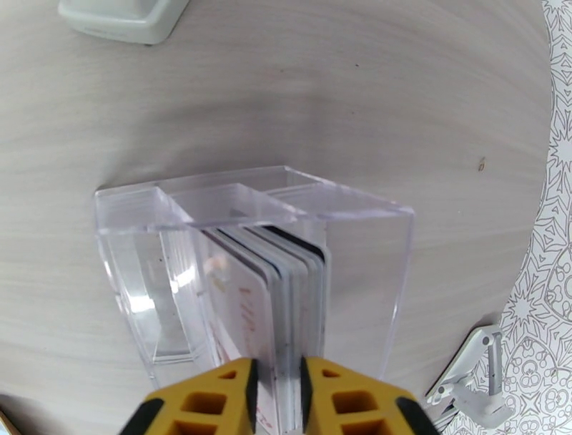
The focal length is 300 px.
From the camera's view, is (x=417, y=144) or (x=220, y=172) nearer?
(x=220, y=172)

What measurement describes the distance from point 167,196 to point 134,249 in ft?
0.123

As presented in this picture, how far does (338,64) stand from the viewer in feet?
0.407

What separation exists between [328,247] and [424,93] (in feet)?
0.332

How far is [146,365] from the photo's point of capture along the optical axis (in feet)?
0.496

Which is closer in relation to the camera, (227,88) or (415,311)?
(227,88)

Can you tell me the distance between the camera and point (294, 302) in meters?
0.077

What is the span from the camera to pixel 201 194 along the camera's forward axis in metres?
0.113

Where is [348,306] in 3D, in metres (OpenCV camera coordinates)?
(0.039, 0.052, 0.176)

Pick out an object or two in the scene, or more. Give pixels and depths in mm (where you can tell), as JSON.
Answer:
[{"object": "clear plastic box", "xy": [358, 286]}, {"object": "credit cards", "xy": [286, 286], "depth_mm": 75}]

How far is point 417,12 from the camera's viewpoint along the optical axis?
0.122m

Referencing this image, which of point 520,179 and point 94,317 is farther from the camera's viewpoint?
point 520,179

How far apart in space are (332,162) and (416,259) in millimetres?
89

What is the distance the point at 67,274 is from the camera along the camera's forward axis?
0.397 feet

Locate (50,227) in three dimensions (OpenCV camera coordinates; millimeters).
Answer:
(-114, 3, 111)

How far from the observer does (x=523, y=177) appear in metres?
0.192

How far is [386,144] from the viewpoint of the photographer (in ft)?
0.476

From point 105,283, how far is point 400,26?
0.665ft
